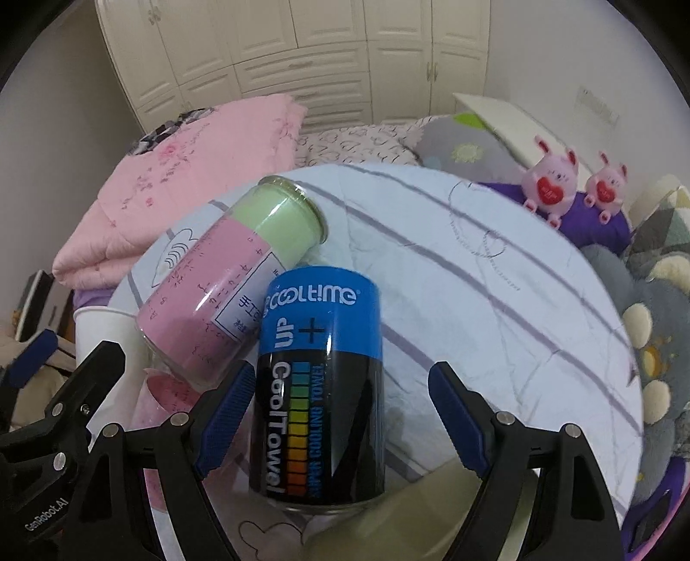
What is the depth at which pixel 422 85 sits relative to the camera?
1227 millimetres

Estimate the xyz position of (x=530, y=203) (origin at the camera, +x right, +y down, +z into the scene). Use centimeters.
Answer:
(35.8, -17.4, 38.3)

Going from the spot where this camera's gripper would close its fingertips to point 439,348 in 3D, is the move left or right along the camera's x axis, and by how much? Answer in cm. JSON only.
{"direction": "right", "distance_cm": 6.2}

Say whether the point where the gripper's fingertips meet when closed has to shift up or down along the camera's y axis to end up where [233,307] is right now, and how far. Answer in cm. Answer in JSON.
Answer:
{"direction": "up", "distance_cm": 3.0}

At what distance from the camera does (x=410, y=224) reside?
210 mm

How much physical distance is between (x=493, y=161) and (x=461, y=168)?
11.8cm

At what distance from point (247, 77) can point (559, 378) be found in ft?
5.963

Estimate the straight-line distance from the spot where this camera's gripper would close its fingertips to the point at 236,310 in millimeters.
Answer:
63

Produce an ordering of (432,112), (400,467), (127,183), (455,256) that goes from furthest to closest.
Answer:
(432,112) > (127,183) > (455,256) > (400,467)

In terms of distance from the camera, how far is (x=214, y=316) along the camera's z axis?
12.8 cm

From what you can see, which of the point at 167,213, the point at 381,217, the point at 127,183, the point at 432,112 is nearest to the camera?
the point at 381,217

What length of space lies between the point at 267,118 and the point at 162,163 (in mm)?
418

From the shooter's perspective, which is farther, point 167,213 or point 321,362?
point 167,213

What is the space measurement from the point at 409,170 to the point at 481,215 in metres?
0.092

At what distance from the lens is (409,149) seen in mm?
981

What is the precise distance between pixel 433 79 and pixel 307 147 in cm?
100.1

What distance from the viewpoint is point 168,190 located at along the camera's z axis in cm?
59.6

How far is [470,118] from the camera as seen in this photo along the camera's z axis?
2.745 feet

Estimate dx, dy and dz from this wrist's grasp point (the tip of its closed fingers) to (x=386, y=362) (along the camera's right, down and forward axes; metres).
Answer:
(0.027, 0.004, 0.029)

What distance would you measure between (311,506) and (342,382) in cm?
5.3

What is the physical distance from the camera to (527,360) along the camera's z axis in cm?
14.2

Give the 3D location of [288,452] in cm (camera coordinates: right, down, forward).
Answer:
(-1.9, 5.9, 8.7)

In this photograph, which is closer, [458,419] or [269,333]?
[458,419]

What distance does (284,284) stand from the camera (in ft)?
0.407

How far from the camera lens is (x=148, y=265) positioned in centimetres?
22.7

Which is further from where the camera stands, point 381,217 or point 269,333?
point 381,217

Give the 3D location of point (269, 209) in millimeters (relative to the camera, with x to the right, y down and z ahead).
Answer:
(-42, -52, 152)
